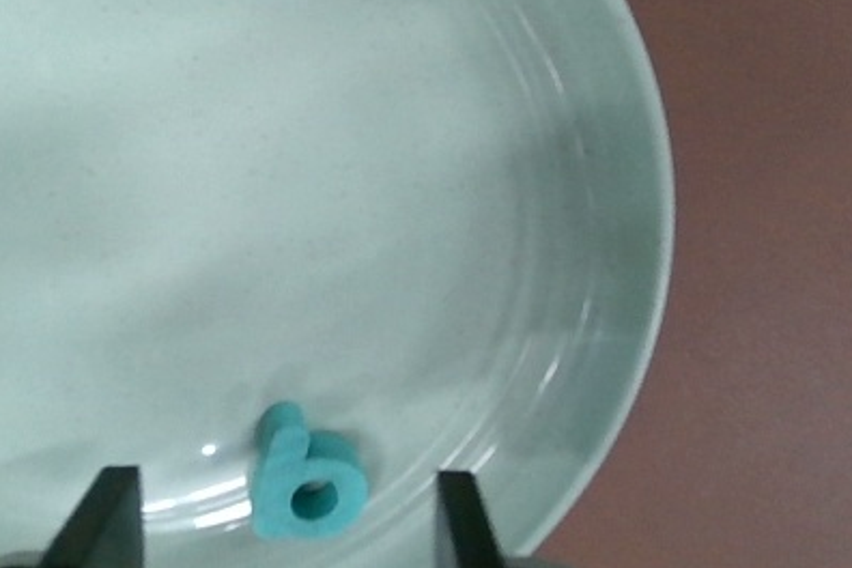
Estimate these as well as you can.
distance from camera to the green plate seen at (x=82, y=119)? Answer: 14 cm from the camera.
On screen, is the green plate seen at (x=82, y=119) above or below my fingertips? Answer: In the photo, the green plate seen at (x=82, y=119) is above the fingertips.
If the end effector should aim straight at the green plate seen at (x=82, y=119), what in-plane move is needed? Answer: Go 3 cm to the left and 8 cm up.
